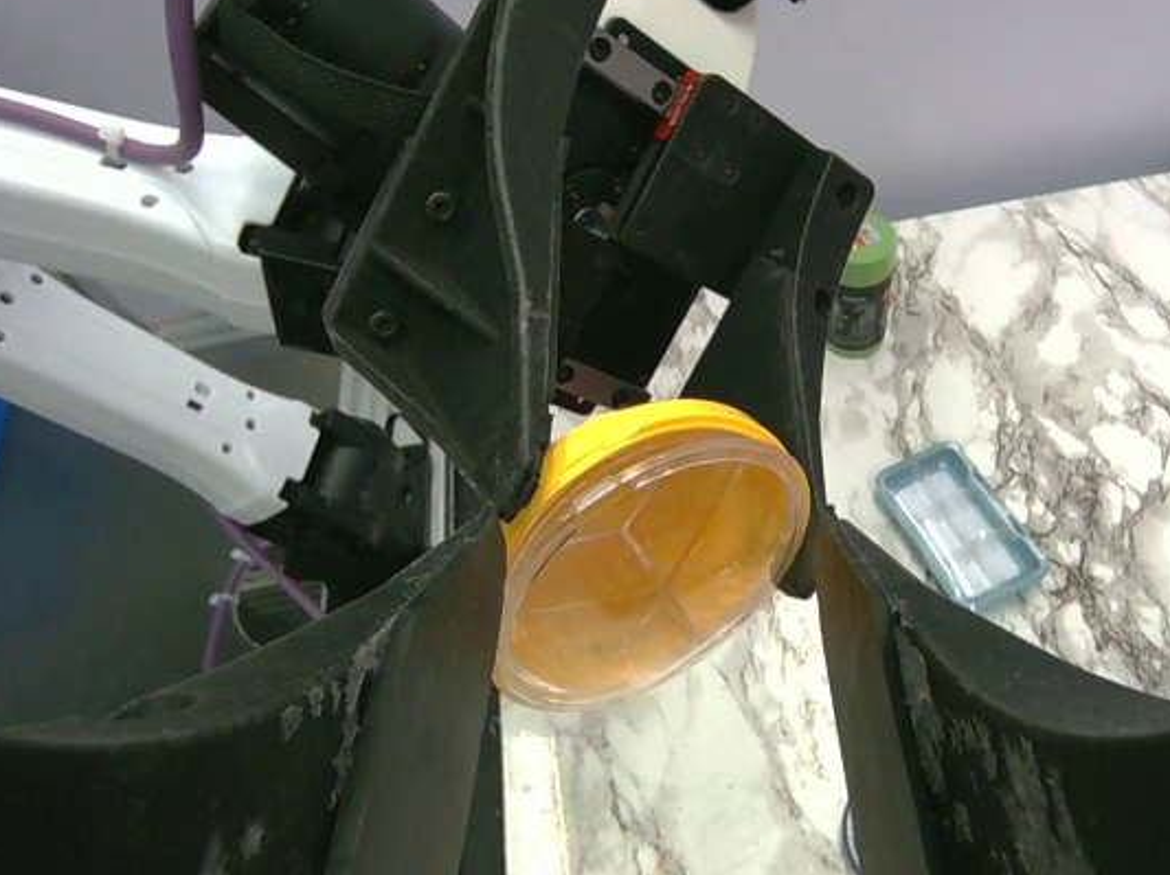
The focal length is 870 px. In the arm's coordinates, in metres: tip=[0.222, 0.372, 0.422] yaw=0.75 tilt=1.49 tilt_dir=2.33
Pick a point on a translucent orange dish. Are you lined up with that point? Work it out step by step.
Translucent orange dish: at (661, 525)
Spot straight below the gripper: (684, 651)
Gap right in the image ≈ -0.002 m
Gap up in the image ≈ 0.014 m
Image right, in the arm's axes = (cos(yaw), sin(yaw)) = (cos(0.75), sin(0.75)) = (0.732, 0.682)
Image up, in the arm's axes = (-sin(yaw), cos(yaw)) = (-0.682, 0.732)
Move = gap right * image right + gap up * image up = -0.002 * (0.732, 0.682) + 0.014 * (-0.682, 0.732) = (-0.011, 0.009) m
New position = tip + move = (0.222, 0.372) + (-0.011, 0.009) = (0.211, 0.381) m
Length of the move = sqrt((-0.011)^2 + 0.009^2) = 0.014 m
Lined up (within 0.02 m)? 0.014 < 0.02, so yes
